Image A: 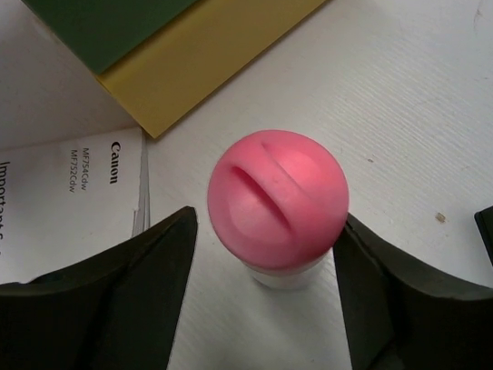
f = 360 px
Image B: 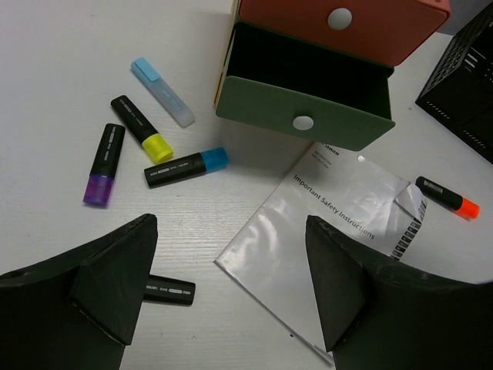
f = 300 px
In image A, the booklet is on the left.
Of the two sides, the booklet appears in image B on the right.
